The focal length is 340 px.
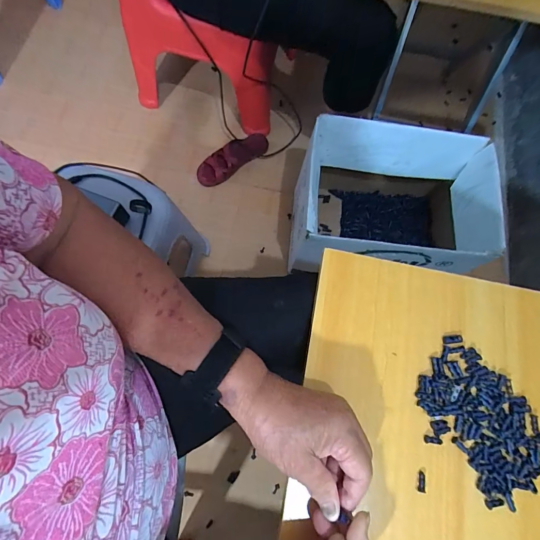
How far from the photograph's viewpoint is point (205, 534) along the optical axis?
2.256 ft

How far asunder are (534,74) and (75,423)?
1.344 m

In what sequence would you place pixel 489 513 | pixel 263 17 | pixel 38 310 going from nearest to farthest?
pixel 38 310, pixel 489 513, pixel 263 17

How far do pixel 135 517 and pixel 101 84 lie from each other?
1.135 metres

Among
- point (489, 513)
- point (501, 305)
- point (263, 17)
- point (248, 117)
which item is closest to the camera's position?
point (489, 513)

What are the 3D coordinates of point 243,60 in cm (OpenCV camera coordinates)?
(-6.1, -49.5, 79.8)

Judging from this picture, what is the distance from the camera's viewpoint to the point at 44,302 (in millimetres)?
196

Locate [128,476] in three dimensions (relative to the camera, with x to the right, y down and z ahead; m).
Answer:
(-0.106, 0.155, 0.254)

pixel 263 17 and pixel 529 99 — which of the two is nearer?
pixel 263 17

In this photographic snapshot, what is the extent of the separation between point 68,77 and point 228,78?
0.532m

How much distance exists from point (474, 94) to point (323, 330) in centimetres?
115.3

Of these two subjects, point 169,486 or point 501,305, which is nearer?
point 169,486

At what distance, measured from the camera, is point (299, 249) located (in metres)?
0.732

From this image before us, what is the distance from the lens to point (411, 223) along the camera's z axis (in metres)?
0.975

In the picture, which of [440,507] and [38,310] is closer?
[38,310]

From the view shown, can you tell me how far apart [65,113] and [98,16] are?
33.7cm

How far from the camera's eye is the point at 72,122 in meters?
1.005

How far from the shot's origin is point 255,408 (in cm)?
26.7

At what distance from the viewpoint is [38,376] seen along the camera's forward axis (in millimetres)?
177

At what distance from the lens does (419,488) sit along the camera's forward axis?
312 mm

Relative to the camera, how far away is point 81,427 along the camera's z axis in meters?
0.193

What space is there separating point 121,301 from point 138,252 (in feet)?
0.132

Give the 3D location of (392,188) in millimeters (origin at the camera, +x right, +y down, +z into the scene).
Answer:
(341, -227, 946)
